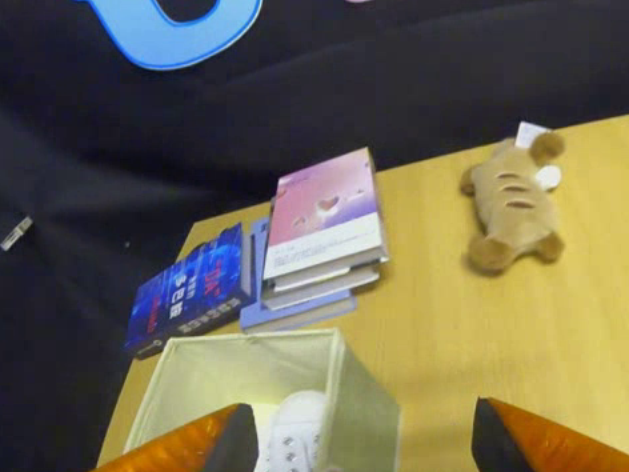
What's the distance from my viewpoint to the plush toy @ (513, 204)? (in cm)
49.5 cm.

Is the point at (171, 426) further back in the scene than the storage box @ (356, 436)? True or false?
True

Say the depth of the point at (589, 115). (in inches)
The depth is 27.7 in.

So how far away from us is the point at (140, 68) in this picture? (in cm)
It's roughly 72.5 cm from the lens.

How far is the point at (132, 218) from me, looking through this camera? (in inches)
It's about 40.0 in away.

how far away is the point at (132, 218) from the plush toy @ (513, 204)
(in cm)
Roughly 86.7 cm.

